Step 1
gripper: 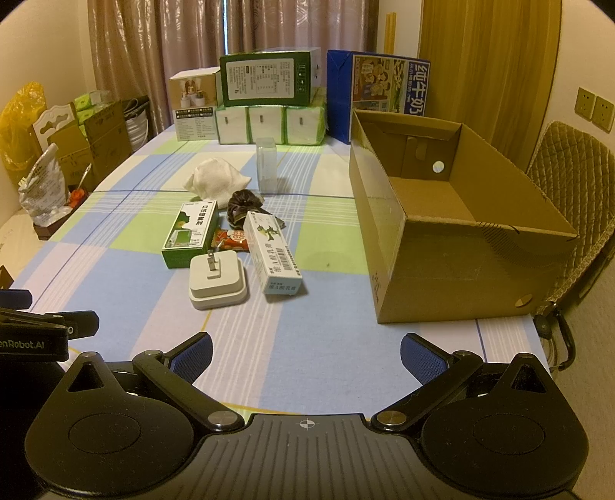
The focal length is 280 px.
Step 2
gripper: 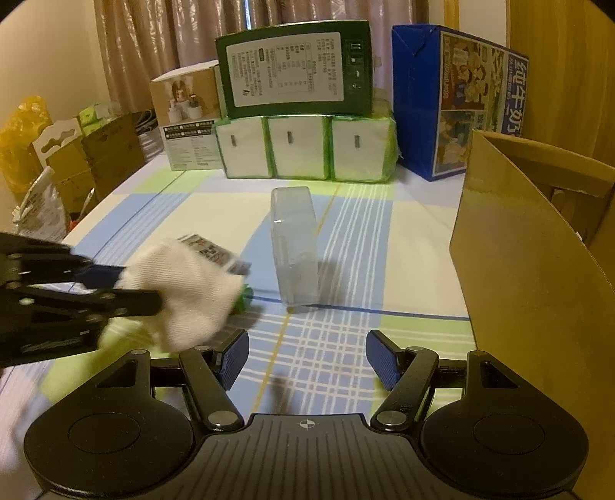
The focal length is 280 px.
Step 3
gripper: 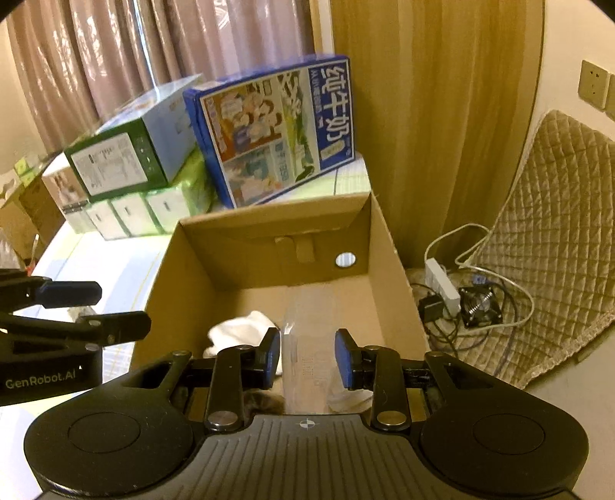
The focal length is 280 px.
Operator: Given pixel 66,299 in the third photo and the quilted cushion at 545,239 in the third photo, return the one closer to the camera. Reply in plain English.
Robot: Between pixel 66,299 in the third photo and the quilted cushion at 545,239 in the third photo, the one more in the foreground is pixel 66,299 in the third photo.
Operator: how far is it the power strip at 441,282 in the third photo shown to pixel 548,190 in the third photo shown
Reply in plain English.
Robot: The real-world distance between the power strip at 441,282 in the third photo shown and pixel 548,190 in the third photo shown is approximately 34.7cm.
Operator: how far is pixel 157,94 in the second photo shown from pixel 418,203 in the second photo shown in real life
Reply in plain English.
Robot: A string stretched from pixel 418,203 in the second photo shown to pixel 157,94 in the second photo shown would measure 45.2cm.
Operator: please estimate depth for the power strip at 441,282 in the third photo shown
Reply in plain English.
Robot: The power strip at 441,282 in the third photo shown sits 64.3cm from the camera.
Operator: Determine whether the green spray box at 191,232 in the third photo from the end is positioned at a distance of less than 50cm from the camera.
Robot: Yes.
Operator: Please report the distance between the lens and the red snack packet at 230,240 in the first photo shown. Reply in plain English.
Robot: From where the picture was taken, the red snack packet at 230,240 in the first photo shown is about 36.2cm away.
